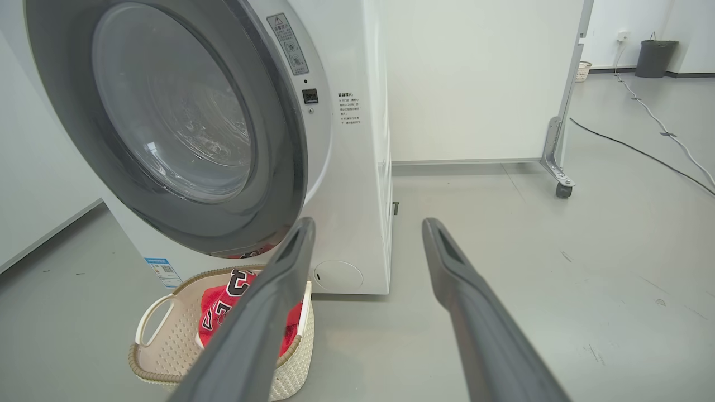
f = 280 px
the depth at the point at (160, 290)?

approximately 28.6 inches

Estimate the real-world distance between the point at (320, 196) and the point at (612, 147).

approximately 54.3 inches

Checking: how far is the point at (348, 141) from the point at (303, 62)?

approximately 4.8 inches

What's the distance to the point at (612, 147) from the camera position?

approximately 45.5 inches

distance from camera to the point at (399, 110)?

approximately 38.5 inches

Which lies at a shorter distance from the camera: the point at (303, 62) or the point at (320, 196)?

the point at (303, 62)

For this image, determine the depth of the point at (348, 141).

approximately 16.1 inches

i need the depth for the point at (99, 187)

approximately 20.9 inches

